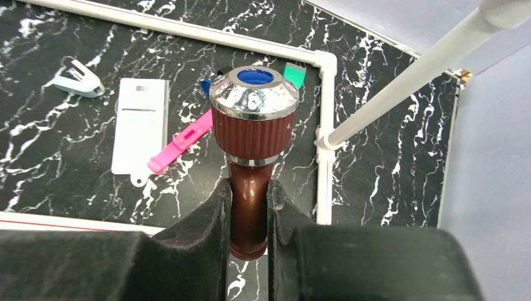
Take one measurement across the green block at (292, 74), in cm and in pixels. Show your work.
Actual span ≈ 4.2 cm
Endpoints: (284, 72), (304, 78)
Span in pixels = √((304 - 284)² + (78 - 72)²) = 21 px
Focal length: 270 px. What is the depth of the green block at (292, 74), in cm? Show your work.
Distance = focal length × actual span / span in pixels = 270 × 4.2 / 21 = 54.0 cm
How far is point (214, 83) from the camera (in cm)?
11.1
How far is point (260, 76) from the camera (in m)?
0.111
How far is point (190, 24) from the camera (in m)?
0.518
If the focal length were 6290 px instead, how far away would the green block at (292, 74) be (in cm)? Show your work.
Distance = focal length × actual span / span in pixels = 6290 × 4.2 / 21 = 1258.0 cm
